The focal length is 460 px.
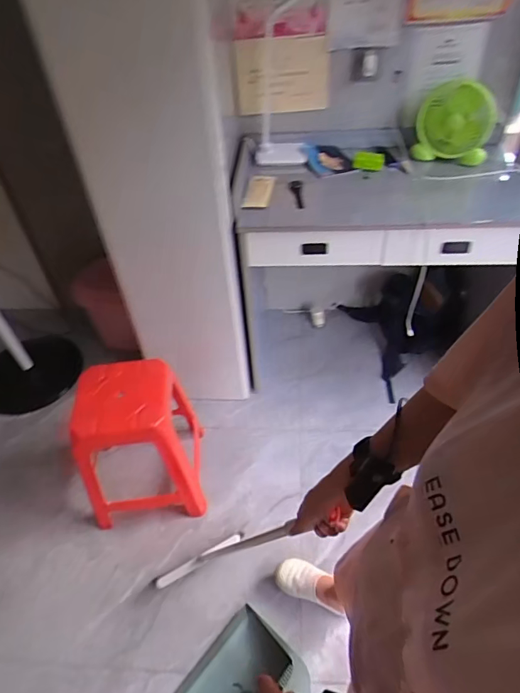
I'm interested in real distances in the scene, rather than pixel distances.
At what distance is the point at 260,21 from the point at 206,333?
107.0cm

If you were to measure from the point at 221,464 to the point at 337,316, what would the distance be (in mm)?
821

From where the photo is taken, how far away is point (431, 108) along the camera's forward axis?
1309 millimetres

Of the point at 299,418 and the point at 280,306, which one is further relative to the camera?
the point at 280,306

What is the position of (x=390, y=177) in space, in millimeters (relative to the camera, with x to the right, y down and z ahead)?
(391, -503, 1360)

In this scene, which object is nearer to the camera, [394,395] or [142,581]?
[142,581]

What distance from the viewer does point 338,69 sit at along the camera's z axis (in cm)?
133.3

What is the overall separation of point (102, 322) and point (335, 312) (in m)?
0.96

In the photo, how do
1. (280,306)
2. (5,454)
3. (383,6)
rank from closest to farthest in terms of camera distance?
(383,6), (5,454), (280,306)

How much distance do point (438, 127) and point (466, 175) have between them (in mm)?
163

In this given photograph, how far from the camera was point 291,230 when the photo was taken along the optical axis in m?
1.23

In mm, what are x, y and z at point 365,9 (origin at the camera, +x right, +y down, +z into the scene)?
(276, -886, 1197)

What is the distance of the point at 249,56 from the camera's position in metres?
1.32

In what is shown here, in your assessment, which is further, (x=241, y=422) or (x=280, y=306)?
(x=280, y=306)

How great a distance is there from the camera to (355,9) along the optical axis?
1.20m

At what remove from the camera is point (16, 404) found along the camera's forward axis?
176.0cm

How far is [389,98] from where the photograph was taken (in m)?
1.39

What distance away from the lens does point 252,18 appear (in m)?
1.25

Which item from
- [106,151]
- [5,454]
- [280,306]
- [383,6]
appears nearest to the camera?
[383,6]

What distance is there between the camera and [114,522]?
4.477ft

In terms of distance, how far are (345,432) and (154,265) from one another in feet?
3.12

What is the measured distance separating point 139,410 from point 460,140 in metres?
1.20

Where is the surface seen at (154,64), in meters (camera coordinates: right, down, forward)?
(-0.275, -0.734, 1.185)
